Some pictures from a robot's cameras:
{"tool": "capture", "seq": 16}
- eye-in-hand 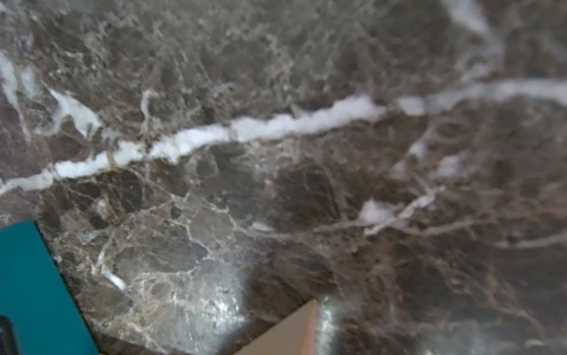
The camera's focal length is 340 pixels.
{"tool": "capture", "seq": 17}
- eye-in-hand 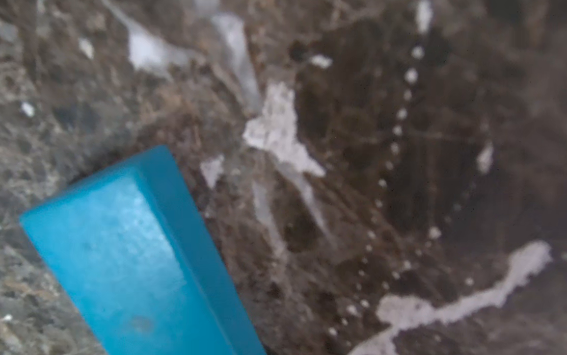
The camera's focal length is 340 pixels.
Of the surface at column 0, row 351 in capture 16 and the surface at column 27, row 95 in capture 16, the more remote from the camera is the surface at column 27, row 95 in capture 16.
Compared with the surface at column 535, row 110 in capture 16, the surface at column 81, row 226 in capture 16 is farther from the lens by 4 centimetres.
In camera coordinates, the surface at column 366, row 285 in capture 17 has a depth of 8 centimetres.
